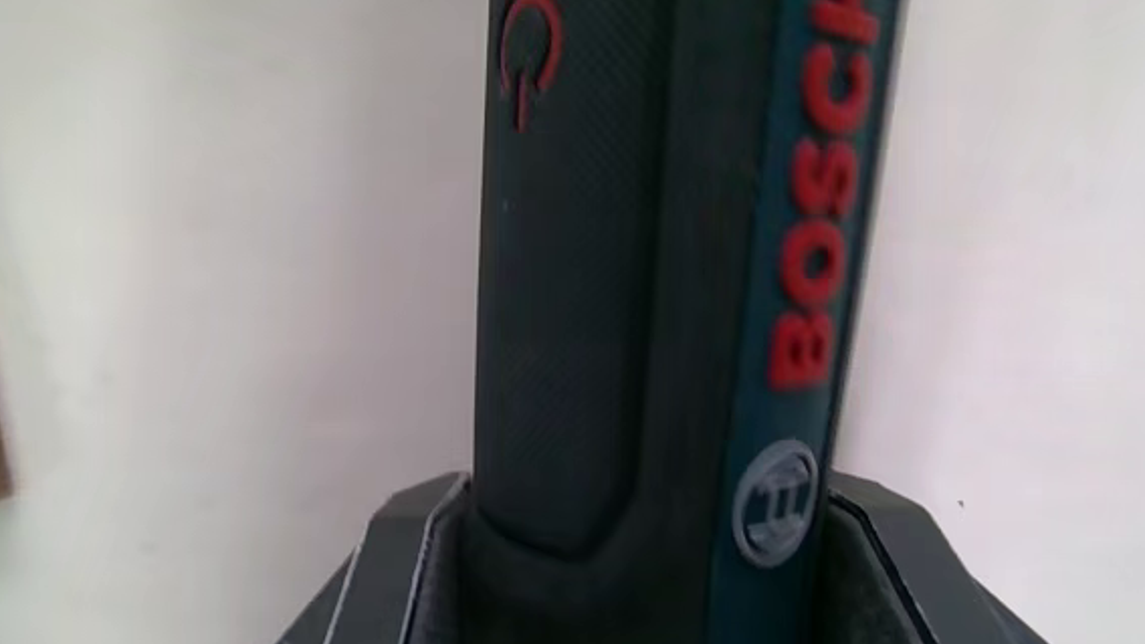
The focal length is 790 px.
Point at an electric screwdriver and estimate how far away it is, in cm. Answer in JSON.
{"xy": [687, 105], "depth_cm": 5.9}
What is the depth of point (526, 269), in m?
0.070
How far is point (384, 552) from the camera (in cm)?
7.3
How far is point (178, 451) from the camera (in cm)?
10.8
